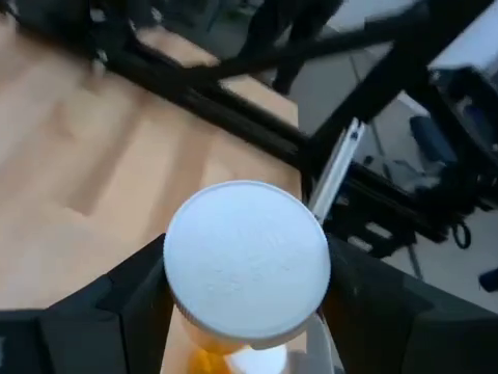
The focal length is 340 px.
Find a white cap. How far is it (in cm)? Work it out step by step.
Location: (248, 258)
Edges: (165, 239), (328, 282)
Size in pixels = sqrt((328 - 165)**2 + (282 - 239)**2) = 169 px
Real size ~ 4.3 cm
Distance = focal length * real size / size in pixels = 340 * 4.3 / 169 = 8.7 cm
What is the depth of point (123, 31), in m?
0.428
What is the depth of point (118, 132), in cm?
37.4
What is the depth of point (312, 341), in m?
0.317
